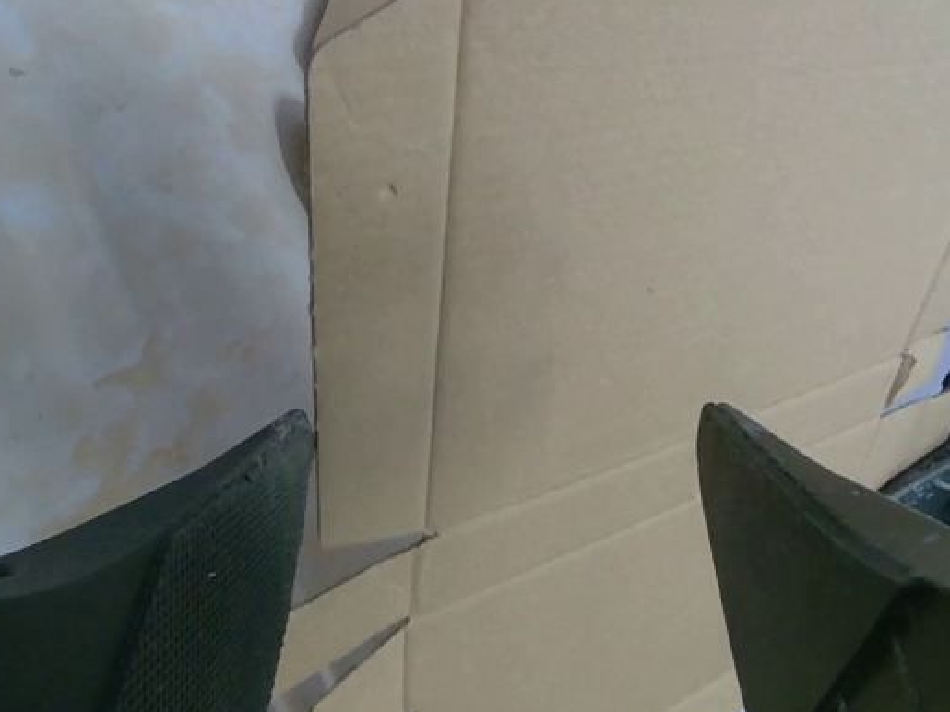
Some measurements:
L/R offset to the cardboard seen at (x=688, y=106) from the tips? Answer in centimetres. Just the number. Positive means right. Answer: 3.8
How far must you still advance to be level with the cardboard seen at (x=688, y=106)? Answer in centimetres. Just the number. Answer: 6.2
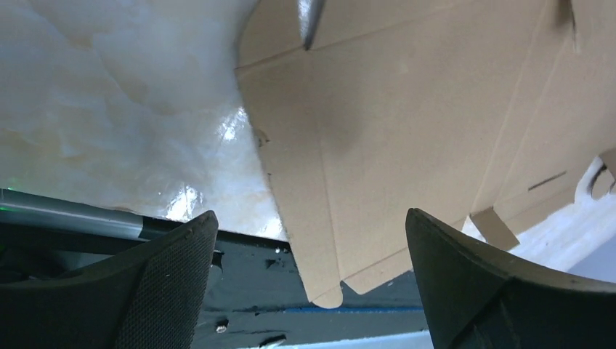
L/R offset to the cardboard seen at (x=439, y=112) from the tips? Answer in centimetres. Just the number. Positive means right. Answer: 7.4
How far must you still advance to be level with the cardboard seen at (x=439, y=112)? Answer in centimetres. Just the number. Answer: 6.4
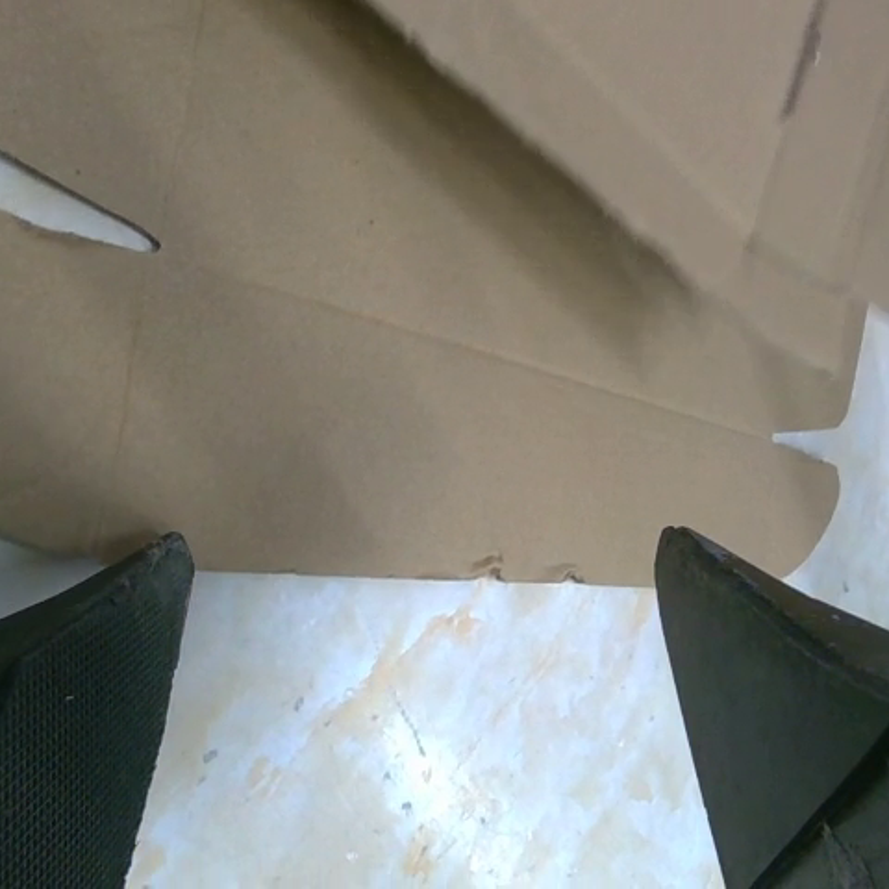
L/R offset to the cardboard seen at (x=400, y=380) from the tips? Answer in centimetres. Just the number. Use signs: + is right. Answer: -0.7
How far must you still advance to be level with the cardboard seen at (x=400, y=380)? Answer in centimetres. Just the number. Answer: 5.4
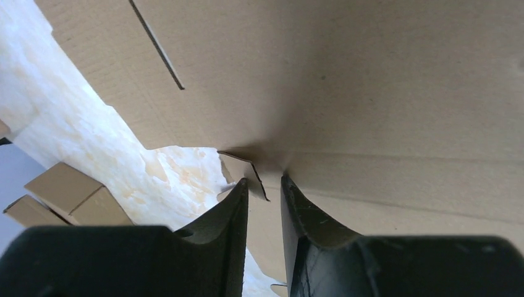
L/R offset to the cardboard seen at (x=24, y=210) from the tips? Answer in centimetres. Just the number. Positive means right. Answer: -33.2
How far must you still advance to be level with the cardboard seen at (x=24, y=210)? Answer in centimetres. Just the number. Answer: 8.7
